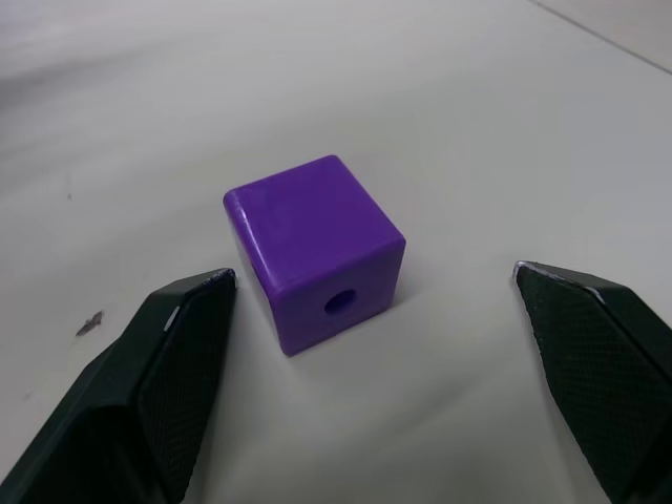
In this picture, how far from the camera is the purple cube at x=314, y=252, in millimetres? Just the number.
83
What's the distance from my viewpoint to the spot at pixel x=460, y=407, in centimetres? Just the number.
8.7
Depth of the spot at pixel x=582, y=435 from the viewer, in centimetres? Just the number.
7.3
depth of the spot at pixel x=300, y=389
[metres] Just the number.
0.091
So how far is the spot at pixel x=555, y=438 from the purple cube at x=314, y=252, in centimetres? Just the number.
6.2
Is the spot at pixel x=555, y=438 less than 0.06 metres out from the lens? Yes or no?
No.
